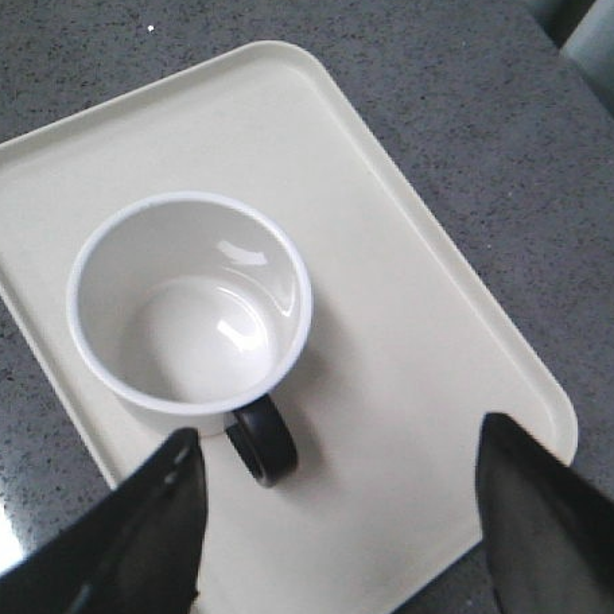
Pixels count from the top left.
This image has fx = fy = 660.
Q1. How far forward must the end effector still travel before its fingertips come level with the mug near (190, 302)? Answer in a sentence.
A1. Along where the gripper points, the separation between its tips and the mug near (190, 302) is 22.0 cm.

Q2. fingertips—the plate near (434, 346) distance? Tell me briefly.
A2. Distance from the fingertips to the plate near (434, 346): 24.7 cm.

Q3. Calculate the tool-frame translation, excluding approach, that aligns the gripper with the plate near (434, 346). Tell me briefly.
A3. It's 5.1 cm right and 8.3 cm down.

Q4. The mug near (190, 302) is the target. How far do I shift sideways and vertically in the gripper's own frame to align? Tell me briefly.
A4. It's 7.8 cm left and 5.4 cm down.

